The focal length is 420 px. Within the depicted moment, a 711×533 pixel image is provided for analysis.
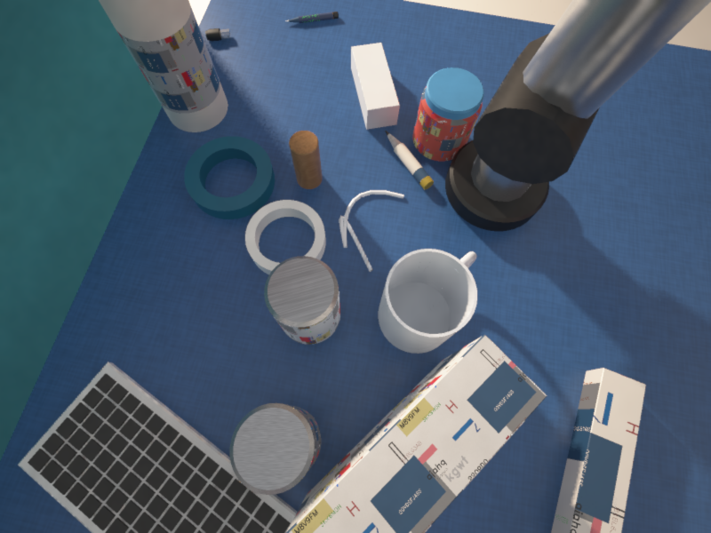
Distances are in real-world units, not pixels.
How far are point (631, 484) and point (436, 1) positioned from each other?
1823mm

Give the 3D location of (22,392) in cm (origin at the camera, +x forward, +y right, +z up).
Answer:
(67.8, -54.3, -20.5)

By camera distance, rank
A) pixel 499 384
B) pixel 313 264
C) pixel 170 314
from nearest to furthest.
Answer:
pixel 499 384 < pixel 313 264 < pixel 170 314

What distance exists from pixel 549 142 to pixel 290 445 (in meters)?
0.363

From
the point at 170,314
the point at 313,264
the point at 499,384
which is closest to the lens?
the point at 499,384

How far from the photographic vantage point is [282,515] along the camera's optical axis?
42.8 cm

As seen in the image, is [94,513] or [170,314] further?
[170,314]

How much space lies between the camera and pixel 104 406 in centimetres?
45.8

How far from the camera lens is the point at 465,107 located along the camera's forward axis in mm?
500

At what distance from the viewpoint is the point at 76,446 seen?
0.444m

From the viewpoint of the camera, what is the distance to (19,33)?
0.552 metres

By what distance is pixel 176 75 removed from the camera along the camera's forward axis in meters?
0.506

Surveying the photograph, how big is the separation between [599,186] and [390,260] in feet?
1.043

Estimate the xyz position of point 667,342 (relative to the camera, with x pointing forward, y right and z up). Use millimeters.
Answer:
(510, 382, -93)

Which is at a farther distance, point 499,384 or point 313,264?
point 313,264

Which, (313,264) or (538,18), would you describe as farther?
(538,18)

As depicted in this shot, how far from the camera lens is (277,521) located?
423 millimetres

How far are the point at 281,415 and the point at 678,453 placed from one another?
0.446 meters

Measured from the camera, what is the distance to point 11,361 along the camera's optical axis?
64.4 cm

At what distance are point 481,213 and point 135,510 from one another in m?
0.508

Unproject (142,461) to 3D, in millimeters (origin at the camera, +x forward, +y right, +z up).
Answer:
(440, -225, -207)

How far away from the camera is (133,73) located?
791 millimetres

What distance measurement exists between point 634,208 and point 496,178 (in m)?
0.231
